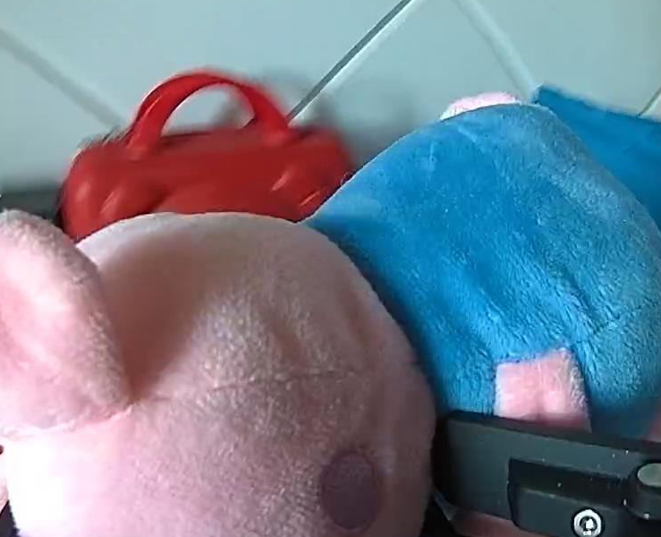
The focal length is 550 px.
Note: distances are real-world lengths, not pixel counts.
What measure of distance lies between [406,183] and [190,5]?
1.817ft

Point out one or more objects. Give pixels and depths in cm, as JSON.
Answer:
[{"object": "blue shirt", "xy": [517, 247], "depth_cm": 10.3}]

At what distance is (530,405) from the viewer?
0.308 feet

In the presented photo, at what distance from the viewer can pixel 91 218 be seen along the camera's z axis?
477 mm

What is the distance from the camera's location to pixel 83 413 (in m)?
0.068

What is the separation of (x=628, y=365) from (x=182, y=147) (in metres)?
0.475

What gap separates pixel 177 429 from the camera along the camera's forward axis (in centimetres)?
7.1

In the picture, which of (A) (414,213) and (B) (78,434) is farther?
(A) (414,213)

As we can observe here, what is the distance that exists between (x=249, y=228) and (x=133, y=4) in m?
0.571

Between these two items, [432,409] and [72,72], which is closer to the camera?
[432,409]

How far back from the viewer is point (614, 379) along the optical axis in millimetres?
97

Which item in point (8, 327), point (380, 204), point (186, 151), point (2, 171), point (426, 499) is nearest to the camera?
point (8, 327)

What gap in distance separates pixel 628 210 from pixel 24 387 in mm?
121

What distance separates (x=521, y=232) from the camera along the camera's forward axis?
0.104 m

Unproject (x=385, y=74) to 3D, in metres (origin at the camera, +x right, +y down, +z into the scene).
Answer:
(0.077, -0.247, 0.674)

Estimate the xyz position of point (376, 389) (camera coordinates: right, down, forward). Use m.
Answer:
(0.008, 0.020, 0.091)

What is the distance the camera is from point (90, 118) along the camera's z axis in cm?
57.8

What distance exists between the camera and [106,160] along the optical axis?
0.483 meters
